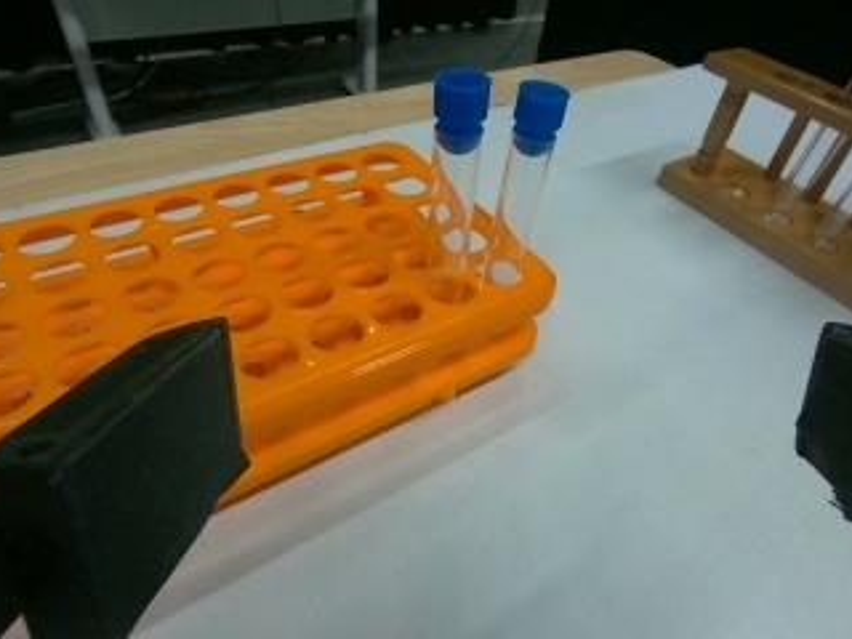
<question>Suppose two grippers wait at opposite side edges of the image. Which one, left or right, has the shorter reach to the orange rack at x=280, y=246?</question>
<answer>left</answer>
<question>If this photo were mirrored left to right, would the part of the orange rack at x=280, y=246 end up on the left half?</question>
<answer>no</answer>
